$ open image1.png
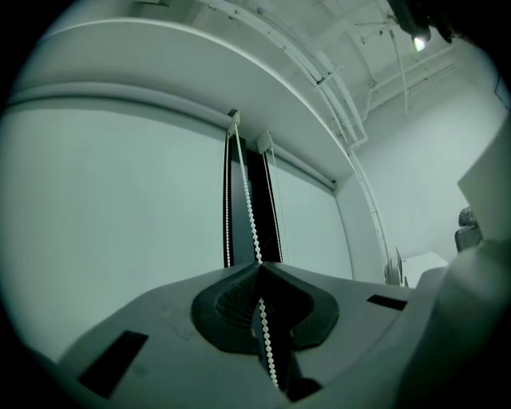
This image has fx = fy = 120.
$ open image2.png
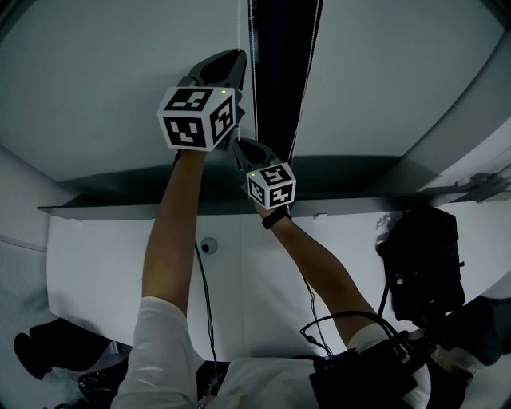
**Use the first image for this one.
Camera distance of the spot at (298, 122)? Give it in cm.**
38.8

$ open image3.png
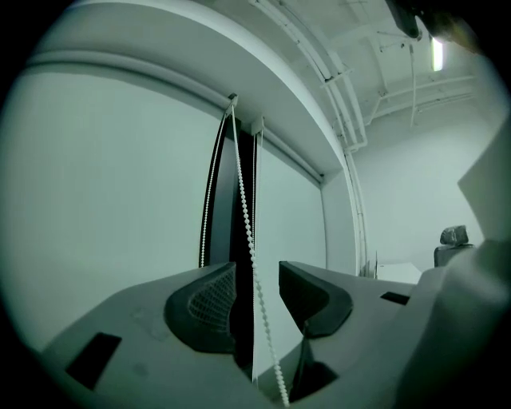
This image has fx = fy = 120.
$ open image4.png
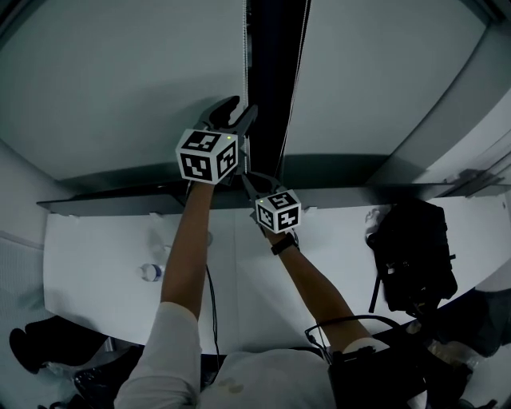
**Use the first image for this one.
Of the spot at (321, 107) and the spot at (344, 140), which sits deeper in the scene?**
spot at (344, 140)

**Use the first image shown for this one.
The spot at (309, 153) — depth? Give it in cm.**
54.1

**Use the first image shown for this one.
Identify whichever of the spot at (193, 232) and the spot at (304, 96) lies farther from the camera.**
spot at (304, 96)

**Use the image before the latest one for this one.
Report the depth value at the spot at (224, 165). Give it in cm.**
38.1

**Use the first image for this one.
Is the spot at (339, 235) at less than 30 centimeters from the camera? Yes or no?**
no

